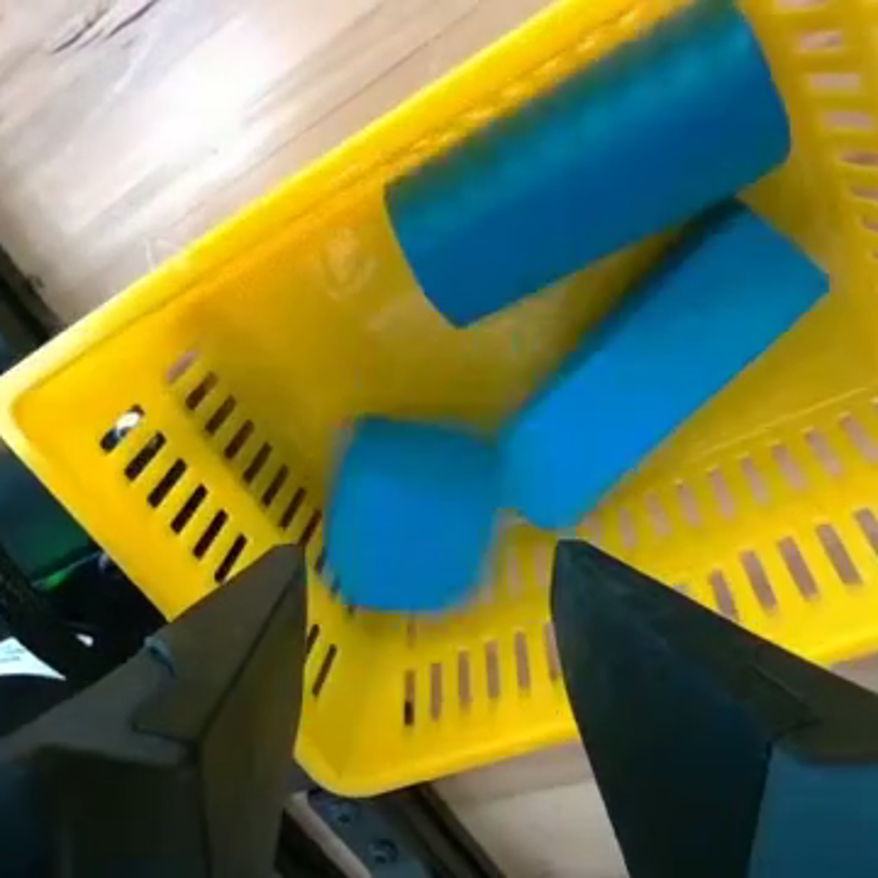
I'm wondering whether the blue block @ (732, 289) is less wide than 0.04 metres. Return a boolean.
=> True
Estimate how far from the lens the blue block @ (732, 289) is. In metres, please.
=> 0.142
how long the blue block @ (732, 289) is in metres?
=> 0.073
